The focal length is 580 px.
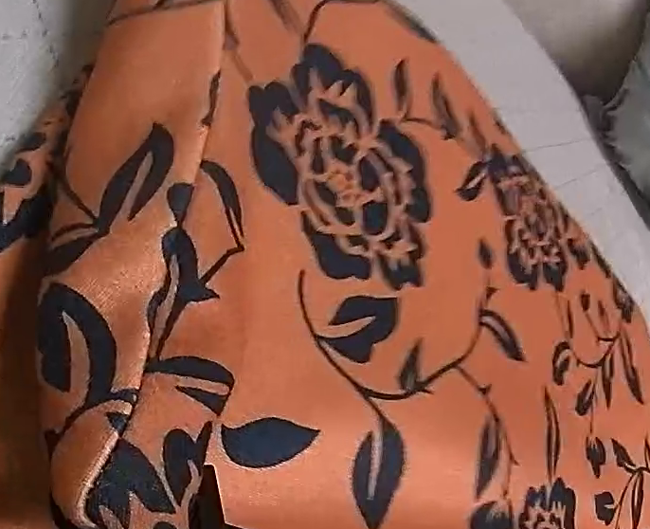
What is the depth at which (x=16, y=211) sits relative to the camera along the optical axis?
102mm

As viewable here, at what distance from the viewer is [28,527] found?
0.085 m

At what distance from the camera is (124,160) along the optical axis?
0.100 meters

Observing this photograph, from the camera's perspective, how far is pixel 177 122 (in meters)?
0.106

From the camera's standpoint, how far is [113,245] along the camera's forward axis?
0.306ft

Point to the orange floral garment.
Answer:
(356, 292)

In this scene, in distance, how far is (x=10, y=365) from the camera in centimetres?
9.2

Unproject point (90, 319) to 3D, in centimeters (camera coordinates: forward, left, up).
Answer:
(8.8, 3.7, -0.9)

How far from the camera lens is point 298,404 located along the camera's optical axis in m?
0.133

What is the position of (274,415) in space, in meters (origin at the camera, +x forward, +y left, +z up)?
(0.127, 0.011, -0.033)

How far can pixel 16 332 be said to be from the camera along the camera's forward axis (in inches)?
3.70

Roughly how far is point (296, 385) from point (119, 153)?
0.217 ft

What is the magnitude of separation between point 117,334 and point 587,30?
2.066ft
